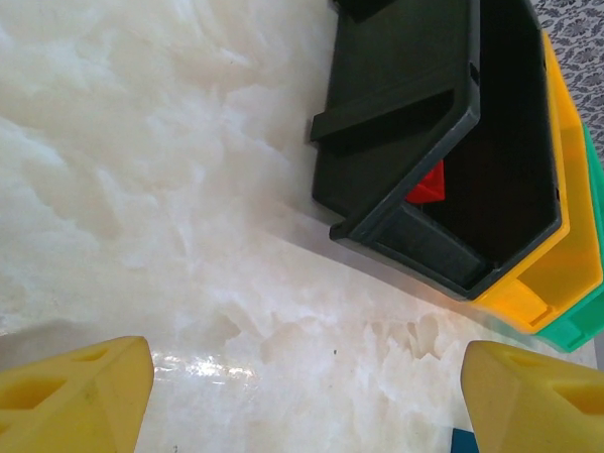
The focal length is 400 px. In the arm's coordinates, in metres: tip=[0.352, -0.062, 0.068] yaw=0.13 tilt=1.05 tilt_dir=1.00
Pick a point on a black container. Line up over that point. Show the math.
Black container: at (439, 72)
Spot straight below the gripper: (182, 348)
Gap right in the image ~ 0.052 m
Gap up in the image ~ 0.098 m
Image right, in the arm's axes = (cos(yaw), sin(yaw)) = (cos(0.13), sin(0.13)) = (0.992, 0.130)
Image up, in the arm's axes = (-sin(yaw), cos(yaw)) = (-0.130, 0.992)
Move = gap right * image right + gap up * image up = 0.052 * (0.992, 0.130) + 0.098 * (-0.130, 0.992) = (0.039, 0.104) m
Goal = tip + move = (0.352, -0.062) + (0.039, 0.104) = (0.391, 0.042) m
Length of the move = sqrt(0.039**2 + 0.104**2) = 0.111 m
Lined up before the move (within 0.02 m)? 0.111 >= 0.02, so no
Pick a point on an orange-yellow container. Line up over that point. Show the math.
Orange-yellow container: at (558, 273)
Spot straight below the gripper: (182, 348)
Gap right in the image ~ 0.280 m
Gap up in the image ~ 0.046 m
Image right, in the arm's axes = (cos(yaw), sin(yaw)) = (cos(0.13), sin(0.13)) = (0.992, 0.130)
Image up, in the arm's axes = (-sin(yaw), cos(yaw)) = (-0.130, 0.992)
Move = gap right * image right + gap up * image up = 0.280 * (0.992, 0.130) + 0.046 * (-0.130, 0.992) = (0.272, 0.082) m
Goal = tip + move = (0.352, -0.062) + (0.272, 0.082) = (0.624, 0.020) m
Length of the move = sqrt(0.272**2 + 0.082**2) = 0.284 m
Lined up before the move (within 0.02 m)? 0.284 >= 0.02, so no
